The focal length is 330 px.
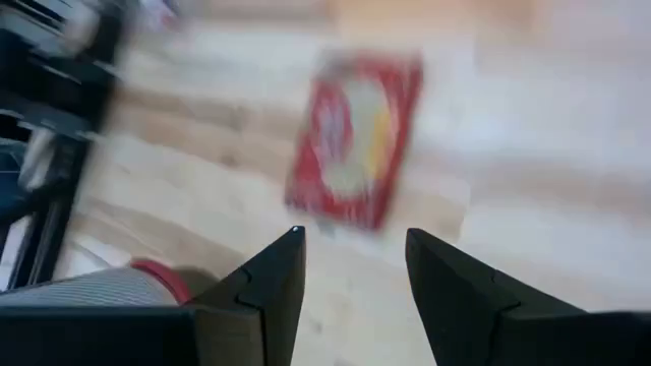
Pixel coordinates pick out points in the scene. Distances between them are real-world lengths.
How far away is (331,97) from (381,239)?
151mm

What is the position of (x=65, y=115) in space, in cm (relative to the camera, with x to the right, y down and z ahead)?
(-39.0, -10.4, 49.2)

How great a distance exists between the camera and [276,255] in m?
0.083

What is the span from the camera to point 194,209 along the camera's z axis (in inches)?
16.30

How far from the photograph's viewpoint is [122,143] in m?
0.498

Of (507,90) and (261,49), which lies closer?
(507,90)

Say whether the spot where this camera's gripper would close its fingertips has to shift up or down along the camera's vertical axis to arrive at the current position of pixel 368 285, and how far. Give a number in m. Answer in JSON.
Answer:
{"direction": "down", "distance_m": 0.075}

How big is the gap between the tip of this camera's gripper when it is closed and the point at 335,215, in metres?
0.209

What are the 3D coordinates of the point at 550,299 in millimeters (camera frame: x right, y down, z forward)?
(43, 22, 62)

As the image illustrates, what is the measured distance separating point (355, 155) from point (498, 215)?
0.441ft

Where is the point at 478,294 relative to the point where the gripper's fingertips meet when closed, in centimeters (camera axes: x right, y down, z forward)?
(1.9, 0.3, -4.5)

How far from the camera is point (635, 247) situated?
233 mm

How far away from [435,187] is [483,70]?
114 millimetres

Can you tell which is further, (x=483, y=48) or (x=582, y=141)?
(x=483, y=48)

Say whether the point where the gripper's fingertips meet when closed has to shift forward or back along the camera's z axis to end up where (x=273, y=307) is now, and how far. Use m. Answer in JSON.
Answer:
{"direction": "back", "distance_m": 0.042}

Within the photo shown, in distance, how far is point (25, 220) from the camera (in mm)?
538

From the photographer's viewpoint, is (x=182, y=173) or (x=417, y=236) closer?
(x=417, y=236)

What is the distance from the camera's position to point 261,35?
41.4 centimetres

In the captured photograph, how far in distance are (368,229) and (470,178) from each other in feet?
0.324

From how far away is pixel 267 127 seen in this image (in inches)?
15.25

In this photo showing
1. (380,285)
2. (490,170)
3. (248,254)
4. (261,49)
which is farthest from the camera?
(261,49)

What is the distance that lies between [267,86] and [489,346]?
1.249 feet

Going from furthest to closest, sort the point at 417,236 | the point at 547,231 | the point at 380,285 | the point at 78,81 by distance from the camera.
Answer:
the point at 78,81 > the point at 380,285 > the point at 547,231 > the point at 417,236

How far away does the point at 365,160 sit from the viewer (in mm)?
313

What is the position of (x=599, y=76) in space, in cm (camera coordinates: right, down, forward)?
(21.6, -8.5, 25.8)

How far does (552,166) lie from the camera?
26.2 centimetres

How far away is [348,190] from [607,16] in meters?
0.253
